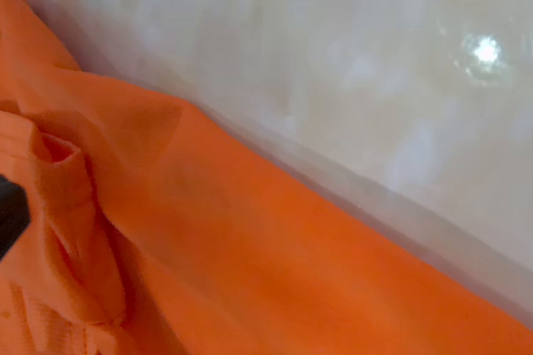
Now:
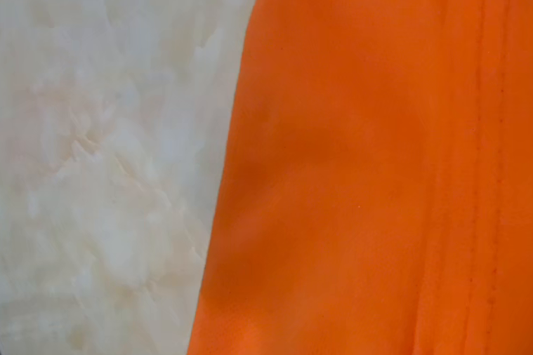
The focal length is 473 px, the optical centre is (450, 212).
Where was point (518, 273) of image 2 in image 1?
[214, 131]
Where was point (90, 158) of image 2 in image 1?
out of view
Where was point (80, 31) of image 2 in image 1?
out of view
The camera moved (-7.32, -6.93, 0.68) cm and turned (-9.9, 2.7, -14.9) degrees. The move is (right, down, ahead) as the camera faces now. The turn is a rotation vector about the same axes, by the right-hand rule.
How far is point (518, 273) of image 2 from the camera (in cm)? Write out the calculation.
Match in image 1: (214, 131)
Lens distortion: small, but non-square pixels can throw off triangulation
Depth ~ 10.8 cm
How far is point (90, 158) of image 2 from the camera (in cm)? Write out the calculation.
Match in image 1: out of view, so can't triangulate
Depth ~ 22.6 cm
